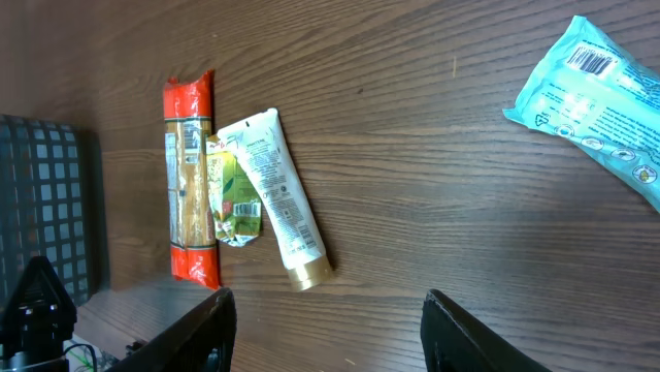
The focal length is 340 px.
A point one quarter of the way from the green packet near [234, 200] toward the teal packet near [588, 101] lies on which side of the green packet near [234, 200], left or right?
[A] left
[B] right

B

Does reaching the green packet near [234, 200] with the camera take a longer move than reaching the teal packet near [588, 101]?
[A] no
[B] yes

B

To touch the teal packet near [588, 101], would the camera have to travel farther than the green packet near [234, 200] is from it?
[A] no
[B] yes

A

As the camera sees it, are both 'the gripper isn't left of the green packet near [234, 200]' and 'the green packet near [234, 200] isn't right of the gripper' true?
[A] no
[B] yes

B

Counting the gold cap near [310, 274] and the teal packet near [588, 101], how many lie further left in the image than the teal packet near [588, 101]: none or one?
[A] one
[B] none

A

